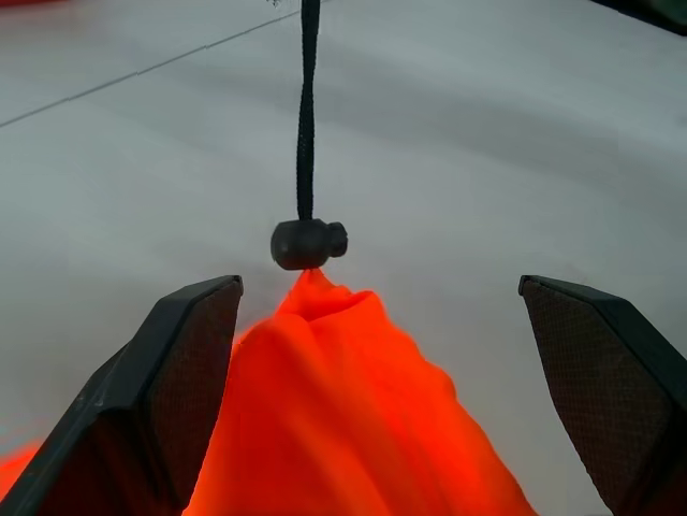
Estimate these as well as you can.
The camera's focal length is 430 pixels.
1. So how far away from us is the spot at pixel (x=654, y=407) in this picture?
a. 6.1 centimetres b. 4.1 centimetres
a. 6.1 centimetres
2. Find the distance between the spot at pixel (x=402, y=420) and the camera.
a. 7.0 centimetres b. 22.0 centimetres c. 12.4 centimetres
c. 12.4 centimetres
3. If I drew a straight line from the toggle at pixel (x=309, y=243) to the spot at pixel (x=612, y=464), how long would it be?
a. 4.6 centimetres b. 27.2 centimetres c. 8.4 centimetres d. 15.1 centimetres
c. 8.4 centimetres
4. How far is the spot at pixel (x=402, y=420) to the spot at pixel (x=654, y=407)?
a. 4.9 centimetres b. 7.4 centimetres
b. 7.4 centimetres
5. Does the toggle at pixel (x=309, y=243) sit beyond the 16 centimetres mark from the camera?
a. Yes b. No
b. No
